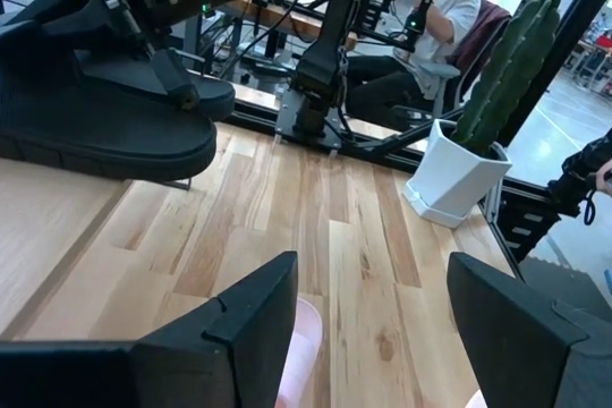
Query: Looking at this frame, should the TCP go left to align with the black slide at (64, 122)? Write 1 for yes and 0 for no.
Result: 1
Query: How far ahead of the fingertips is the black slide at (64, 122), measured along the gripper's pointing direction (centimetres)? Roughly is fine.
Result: about 17 centimeters
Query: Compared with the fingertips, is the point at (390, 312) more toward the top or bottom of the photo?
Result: bottom
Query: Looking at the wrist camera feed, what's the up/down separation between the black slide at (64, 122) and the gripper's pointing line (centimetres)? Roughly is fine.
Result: up 2 centimeters
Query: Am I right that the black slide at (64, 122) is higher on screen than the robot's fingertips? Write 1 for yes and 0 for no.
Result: 1
